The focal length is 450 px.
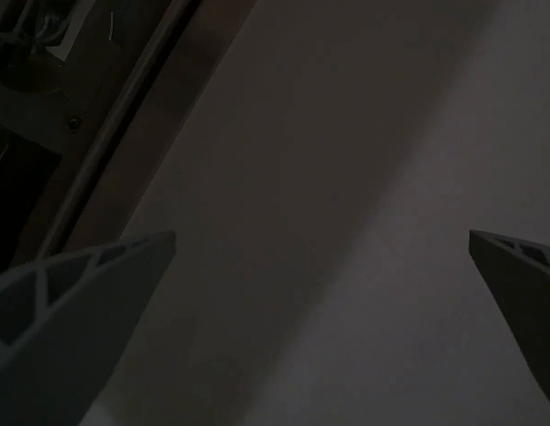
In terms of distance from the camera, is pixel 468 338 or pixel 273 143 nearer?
pixel 273 143

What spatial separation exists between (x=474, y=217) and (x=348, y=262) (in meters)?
0.093

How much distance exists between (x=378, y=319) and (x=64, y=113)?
231mm

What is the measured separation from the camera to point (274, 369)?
310mm

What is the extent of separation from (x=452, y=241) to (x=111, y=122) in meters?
0.226

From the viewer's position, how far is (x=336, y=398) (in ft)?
1.075

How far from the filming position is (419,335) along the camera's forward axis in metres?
0.320

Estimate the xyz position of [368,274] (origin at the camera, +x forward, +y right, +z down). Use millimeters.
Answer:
(295, 60, 42)

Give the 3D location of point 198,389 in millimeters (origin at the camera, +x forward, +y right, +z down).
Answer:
(307, -50, 116)

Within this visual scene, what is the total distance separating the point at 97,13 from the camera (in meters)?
0.173

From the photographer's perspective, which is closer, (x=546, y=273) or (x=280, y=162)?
(x=546, y=273)

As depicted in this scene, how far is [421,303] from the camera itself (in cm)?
31.0

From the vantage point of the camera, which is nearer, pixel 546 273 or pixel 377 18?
pixel 546 273

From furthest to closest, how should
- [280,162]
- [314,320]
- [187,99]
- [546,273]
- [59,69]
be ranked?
[314,320] → [280,162] → [187,99] → [59,69] → [546,273]

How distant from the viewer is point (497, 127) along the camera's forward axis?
272mm

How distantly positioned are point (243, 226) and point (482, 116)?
0.549 feet

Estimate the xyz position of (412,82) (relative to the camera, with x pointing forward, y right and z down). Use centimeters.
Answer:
(25.3, 8.3, -7.7)

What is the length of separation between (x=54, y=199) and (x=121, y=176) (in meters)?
0.053

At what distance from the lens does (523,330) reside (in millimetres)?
91

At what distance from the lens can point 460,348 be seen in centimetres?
33.0

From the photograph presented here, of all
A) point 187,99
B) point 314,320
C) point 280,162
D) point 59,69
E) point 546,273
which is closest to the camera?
point 546,273

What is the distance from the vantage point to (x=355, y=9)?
23.4 cm

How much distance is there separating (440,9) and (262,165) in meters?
0.144
